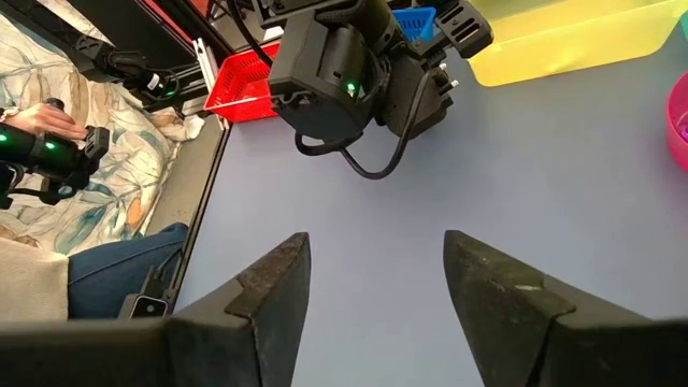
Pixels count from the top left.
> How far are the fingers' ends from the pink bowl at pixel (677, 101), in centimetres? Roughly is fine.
Roughly 32 centimetres.
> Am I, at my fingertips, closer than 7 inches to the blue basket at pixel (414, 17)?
No.
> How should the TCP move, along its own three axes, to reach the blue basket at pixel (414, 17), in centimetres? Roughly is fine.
Right 8 centimetres / up 11 centimetres / forward 39 centimetres.
